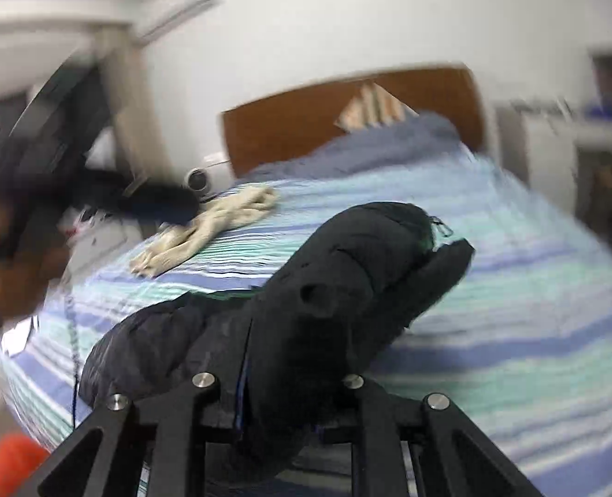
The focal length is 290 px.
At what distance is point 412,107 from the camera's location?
4.866 ft

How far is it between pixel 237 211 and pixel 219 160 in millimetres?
1350

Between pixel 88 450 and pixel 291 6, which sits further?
pixel 291 6

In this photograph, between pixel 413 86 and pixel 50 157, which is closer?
pixel 50 157

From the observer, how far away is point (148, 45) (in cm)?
183.1

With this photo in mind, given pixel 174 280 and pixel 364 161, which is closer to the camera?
pixel 174 280

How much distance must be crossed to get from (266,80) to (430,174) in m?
1.38

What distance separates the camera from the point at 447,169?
1085mm

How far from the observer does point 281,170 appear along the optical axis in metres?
1.78

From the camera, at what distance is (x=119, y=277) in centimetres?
71.4

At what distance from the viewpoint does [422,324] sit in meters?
0.36

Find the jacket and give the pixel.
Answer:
[327, 300]

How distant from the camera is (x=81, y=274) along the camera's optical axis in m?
1.53

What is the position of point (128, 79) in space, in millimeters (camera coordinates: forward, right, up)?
(1771, -1489, 1485)

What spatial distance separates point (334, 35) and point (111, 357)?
6.727 ft

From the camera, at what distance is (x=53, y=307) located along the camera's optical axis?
1.951ft

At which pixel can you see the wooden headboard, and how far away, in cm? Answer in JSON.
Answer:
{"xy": [304, 124], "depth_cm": 171.9}

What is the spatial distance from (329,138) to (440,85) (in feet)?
2.70

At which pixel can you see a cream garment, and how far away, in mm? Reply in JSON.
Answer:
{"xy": [211, 221], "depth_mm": 877}

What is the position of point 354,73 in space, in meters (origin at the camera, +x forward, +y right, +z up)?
(1.585, 0.343, 1.139)
